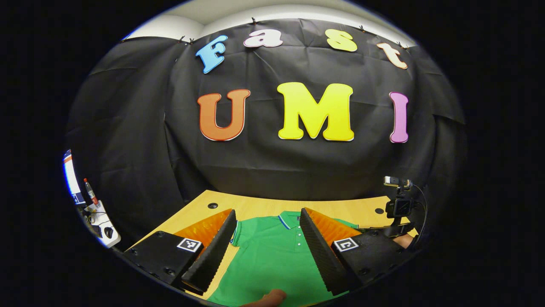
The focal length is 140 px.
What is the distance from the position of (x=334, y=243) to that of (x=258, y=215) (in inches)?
20.69

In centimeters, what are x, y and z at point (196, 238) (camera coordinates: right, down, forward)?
(-6.1, 7.5, 7.8)

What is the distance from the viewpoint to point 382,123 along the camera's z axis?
1.514 feet

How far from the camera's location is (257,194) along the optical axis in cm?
69.3

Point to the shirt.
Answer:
(272, 260)

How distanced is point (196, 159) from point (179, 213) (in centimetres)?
36.7

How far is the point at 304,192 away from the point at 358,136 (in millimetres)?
401

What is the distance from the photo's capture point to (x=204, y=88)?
0.64 metres

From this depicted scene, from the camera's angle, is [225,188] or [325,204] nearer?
[325,204]

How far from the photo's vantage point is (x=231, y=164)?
673mm

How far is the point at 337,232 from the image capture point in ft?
0.29

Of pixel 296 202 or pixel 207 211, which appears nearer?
pixel 207 211

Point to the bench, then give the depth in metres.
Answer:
(255,207), 0.599 metres

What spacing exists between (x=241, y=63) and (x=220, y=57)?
7.27 inches

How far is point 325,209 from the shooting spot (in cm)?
54.0

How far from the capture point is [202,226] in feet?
0.33

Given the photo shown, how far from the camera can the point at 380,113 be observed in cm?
45.6

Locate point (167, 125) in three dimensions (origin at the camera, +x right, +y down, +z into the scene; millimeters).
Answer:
(-665, -229, 663)

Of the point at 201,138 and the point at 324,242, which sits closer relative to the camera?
the point at 324,242
